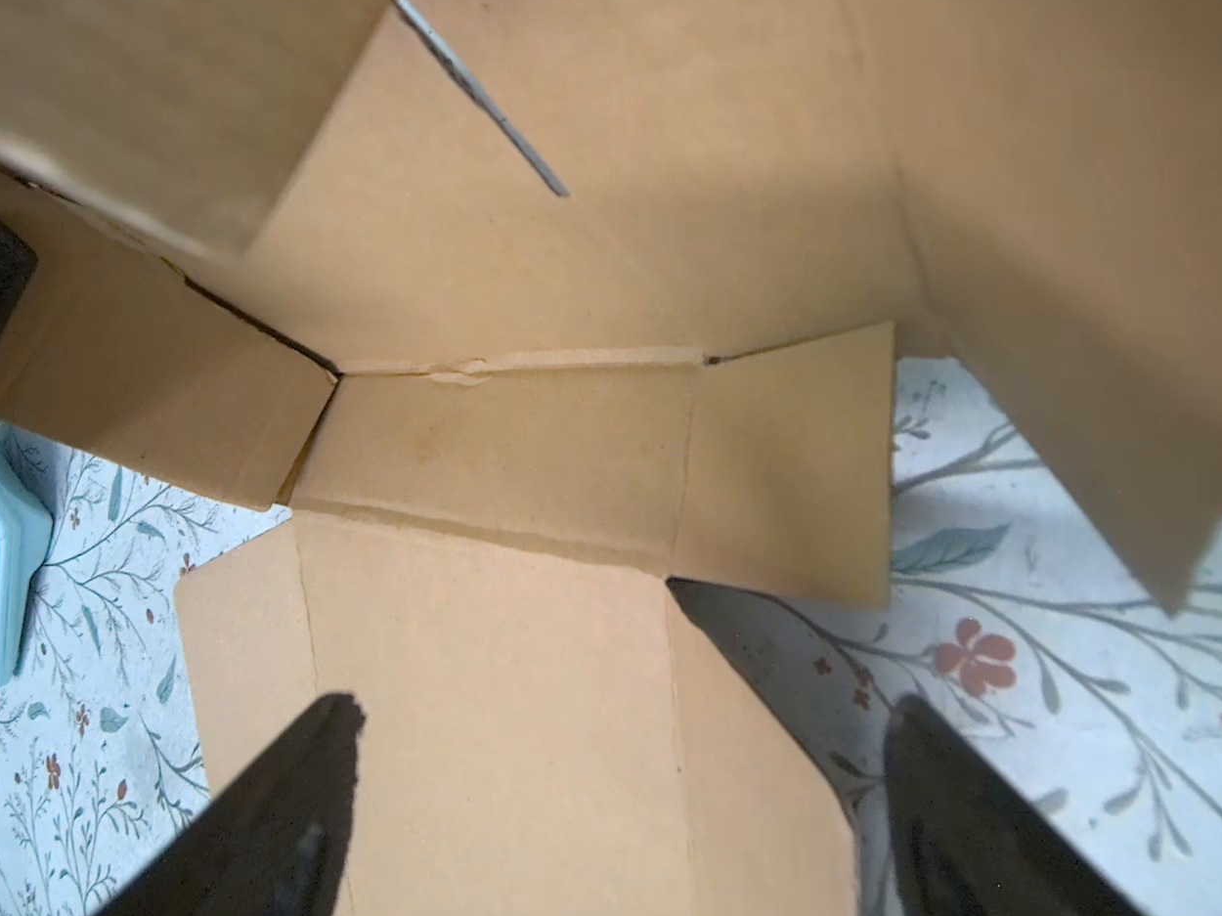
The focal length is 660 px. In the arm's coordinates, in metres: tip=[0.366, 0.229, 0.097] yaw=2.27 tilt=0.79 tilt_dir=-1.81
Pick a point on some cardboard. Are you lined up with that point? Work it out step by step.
Cardboard: at (591, 804)
Going straight down, the gripper lands at: (799, 620)
Gap right in the image ≈ -0.041 m
Gap up in the image ≈ -0.038 m
Image right, in the arm's axes = (cos(yaw), sin(yaw)) = (cos(2.27), sin(2.27)) = (-0.644, 0.765)
Image up, in the arm's axes = (-sin(yaw), cos(yaw)) = (-0.765, -0.644)
Move = gap right × image right + gap up × image up = -0.041 × (-0.644, 0.765) + (-0.038) × (-0.765, -0.644) = (0.055, -0.007) m
Target = tip + move = (0.366, 0.229) + (0.055, -0.007) = (0.421, 0.222) m
Length of the move = √(0.055² + (-0.007)²) = 0.055 m
Lined up (within 0.02 m)? 0.055 ≥ 0.02, so no
